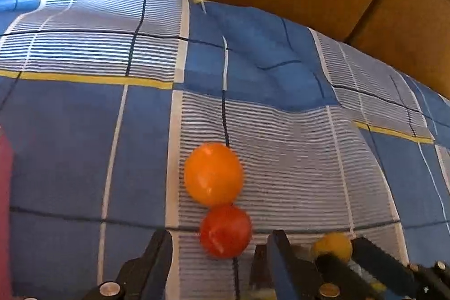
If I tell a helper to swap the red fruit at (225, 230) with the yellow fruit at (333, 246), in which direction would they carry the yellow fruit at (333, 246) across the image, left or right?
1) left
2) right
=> 1) left
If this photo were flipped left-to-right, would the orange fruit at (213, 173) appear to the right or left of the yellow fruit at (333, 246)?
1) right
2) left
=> 1) right
